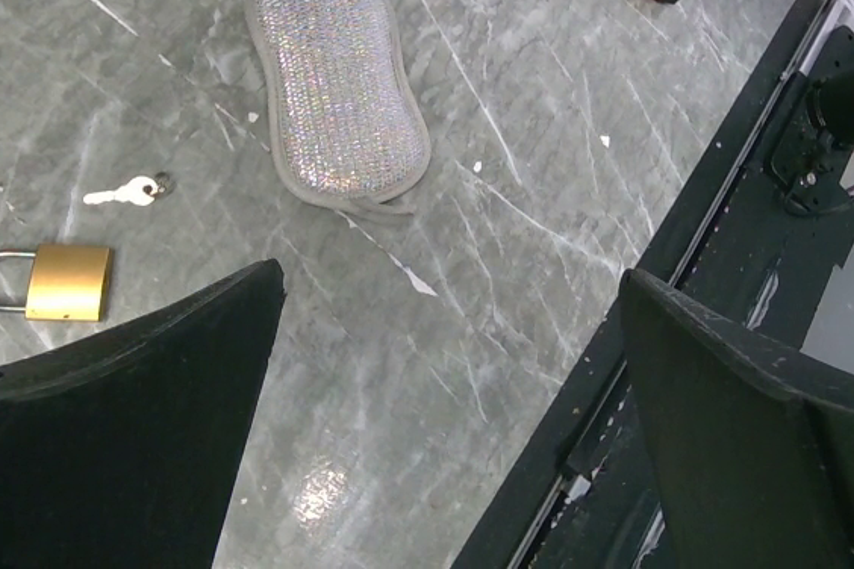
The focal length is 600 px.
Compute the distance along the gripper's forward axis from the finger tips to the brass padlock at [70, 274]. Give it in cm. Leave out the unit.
7.2
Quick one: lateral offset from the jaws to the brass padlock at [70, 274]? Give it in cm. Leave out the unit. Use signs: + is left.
19.0
